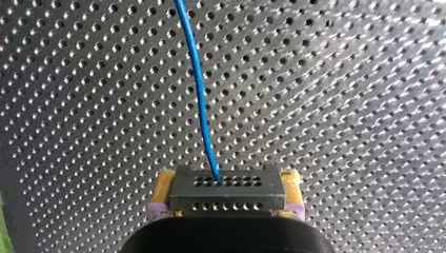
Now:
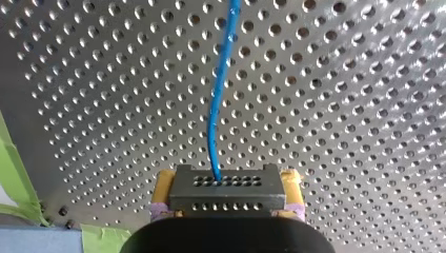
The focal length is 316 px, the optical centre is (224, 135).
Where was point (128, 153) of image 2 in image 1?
[91, 238]
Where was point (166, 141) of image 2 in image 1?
[116, 229]
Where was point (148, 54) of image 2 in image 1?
[102, 177]
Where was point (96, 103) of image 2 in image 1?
[69, 207]
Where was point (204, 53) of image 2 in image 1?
[135, 175]
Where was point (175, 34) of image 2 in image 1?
[117, 166]
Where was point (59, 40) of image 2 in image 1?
[47, 171]
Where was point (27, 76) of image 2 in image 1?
[25, 191]
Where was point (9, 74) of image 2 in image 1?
[13, 191]
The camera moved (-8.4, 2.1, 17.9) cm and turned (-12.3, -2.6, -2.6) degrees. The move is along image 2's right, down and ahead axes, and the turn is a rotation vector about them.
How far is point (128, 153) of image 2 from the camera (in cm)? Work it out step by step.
Same point in image 1: (91, 238)
Lens distortion: small
Without the rotation = (91, 238) rotated by (12.3, 2.6, 2.6) degrees = (110, 160)
Parallax in x = 110 - 128 = -18 px
Pixels from centre = 110 - 224 = -114 px
Depth = (focal length × move right - pixels from centre × move ahead) / parallax = (316 × (-8.4) - (-114) × 17.9) / (-18) = (-2654.4 - (-2040.6)) / (-18) = -613.8 / (-18) = 34.1 cm
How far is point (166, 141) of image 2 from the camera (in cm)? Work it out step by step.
Same point in image 1: (116, 229)
Lens distortion: small
Without the rotation = (116, 229) rotated by (12.3, 2.6, 2.6) degrees = (133, 153)
Parallax in x = 133 - 166 = -33 px
Pixels from centre = 133 - 224 = -91 px
Depth = (focal length × move right - pixels from centre × move ahead) / parallax = (316 × (-8.4) - (-91) × 17.9) / (-33) = (-2654.4 - (-1628.9)) / (-33) = -1025.5 / (-33) = 31.1 cm
